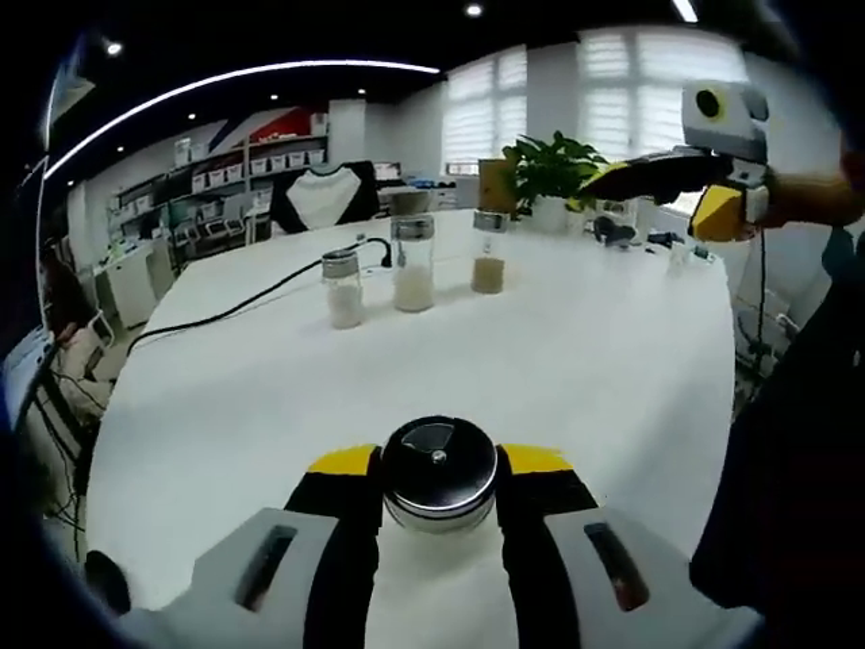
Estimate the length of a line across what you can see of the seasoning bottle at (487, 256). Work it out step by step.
Physical size ~ 12.1 cm
Edges: (485, 292), (491, 212)
Size in the image = sqrt((491 - 485)**2 + (292 - 212)**2) = 80 px
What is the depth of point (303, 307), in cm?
39.2
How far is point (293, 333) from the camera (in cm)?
32.8
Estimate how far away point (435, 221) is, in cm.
101.6
